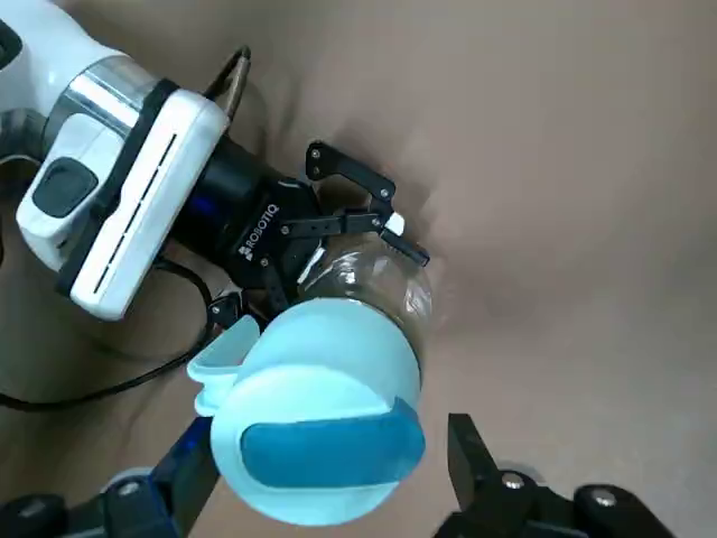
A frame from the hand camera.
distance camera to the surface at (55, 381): 14.6in
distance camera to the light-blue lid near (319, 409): 4.7in
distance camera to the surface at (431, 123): 11.6in
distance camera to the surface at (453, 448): 5.3in
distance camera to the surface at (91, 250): 7.9in
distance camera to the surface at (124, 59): 9.7in
